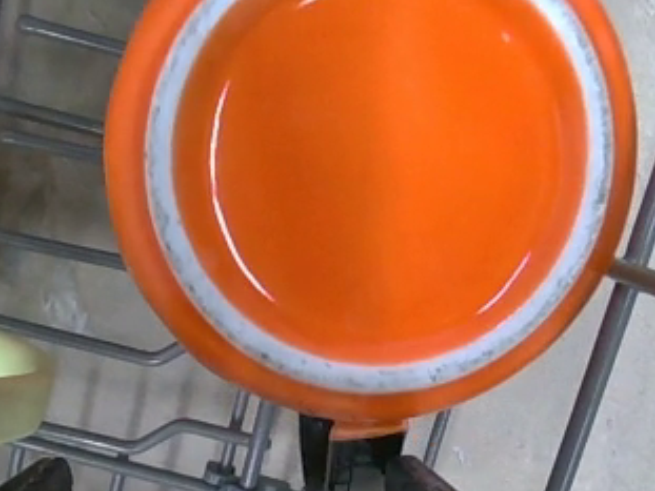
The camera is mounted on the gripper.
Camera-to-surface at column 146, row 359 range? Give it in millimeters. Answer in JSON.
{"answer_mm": 250}
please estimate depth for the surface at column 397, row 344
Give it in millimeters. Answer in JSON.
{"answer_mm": 129}
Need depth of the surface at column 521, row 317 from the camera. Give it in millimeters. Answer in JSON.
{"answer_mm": 129}
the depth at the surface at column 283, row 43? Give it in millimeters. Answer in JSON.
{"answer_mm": 125}
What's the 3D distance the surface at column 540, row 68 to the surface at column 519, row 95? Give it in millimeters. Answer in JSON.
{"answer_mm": 5}
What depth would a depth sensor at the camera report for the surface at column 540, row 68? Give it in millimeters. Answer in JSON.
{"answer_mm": 128}
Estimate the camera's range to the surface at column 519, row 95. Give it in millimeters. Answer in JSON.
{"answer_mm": 129}
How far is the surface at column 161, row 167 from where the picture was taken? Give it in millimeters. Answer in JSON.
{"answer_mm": 121}
